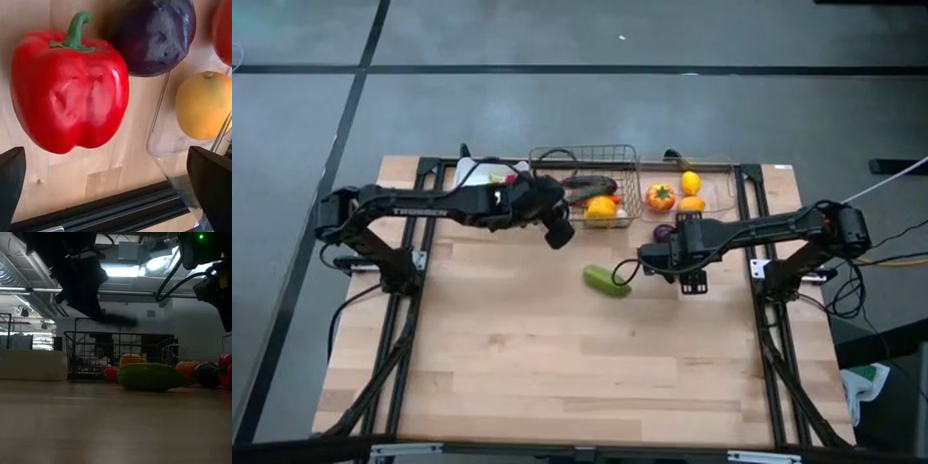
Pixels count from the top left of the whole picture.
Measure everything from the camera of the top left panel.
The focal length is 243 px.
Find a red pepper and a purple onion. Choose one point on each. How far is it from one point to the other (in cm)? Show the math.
Red pepper: pixel (68, 86), depth ≈ 13.2 cm
Purple onion: pixel (153, 29), depth ≈ 16.4 cm
Gap in the image plane ≈ 7.1 cm
Depth gap = 16.4 − 13.2 = 3.2 cm
Straight-line distance = √(gap in the image plane² + depth gap²) = √(7.1² + 3.2²) = 7.8 cm
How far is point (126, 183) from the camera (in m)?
0.31
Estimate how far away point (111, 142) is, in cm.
26.6
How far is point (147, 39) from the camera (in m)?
0.17
